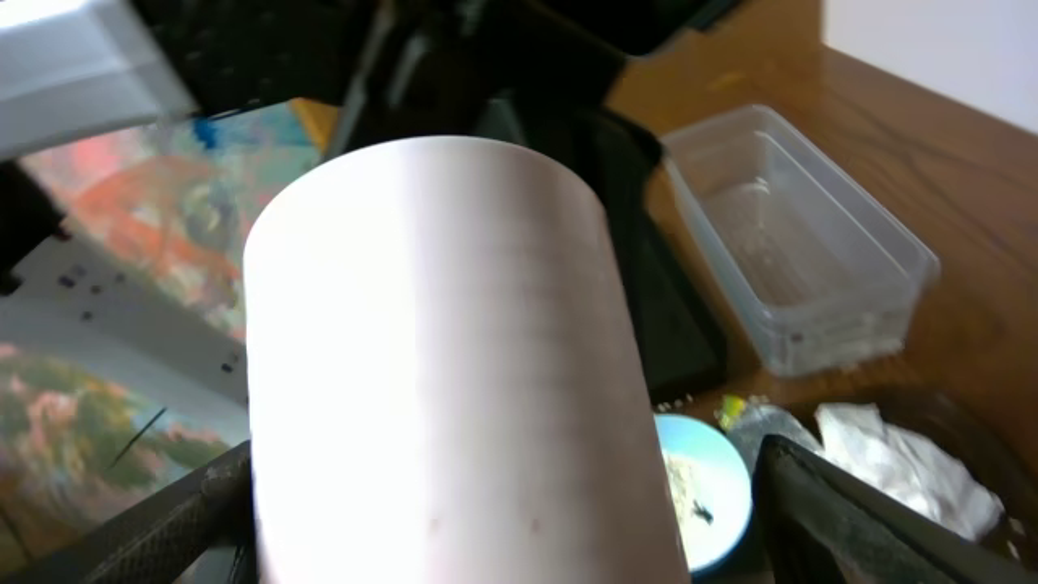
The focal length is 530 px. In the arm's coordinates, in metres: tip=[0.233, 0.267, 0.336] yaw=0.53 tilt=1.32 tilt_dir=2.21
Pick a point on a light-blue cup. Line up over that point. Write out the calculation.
Light-blue cup: pixel (690, 438)
Going straight down, the gripper lands at: (513, 482)
Error right in the picture: about 0.029 m
Error up in the picture: about 0.189 m
Picture right, in the arm's axes = (cos(yaw), sin(yaw)) = (cos(0.53), sin(0.53)) = (0.863, 0.506)
Picture up, in the arm's axes = (-sin(yaw), cos(yaw)) = (-0.506, 0.863)
Move = error right * picture right + error up * picture up = 0.029 * (0.863, 0.506) + 0.189 * (-0.506, 0.863) = (-0.071, 0.178) m
Target = tip + move = (0.233, 0.267) + (-0.071, 0.178) = (0.162, 0.445) m
Distance to move = sqrt((-0.071)^2 + 0.178^2) = 0.192 m
Lined up before moving (within 0.02 m)? 0.192 >= 0.02, so no
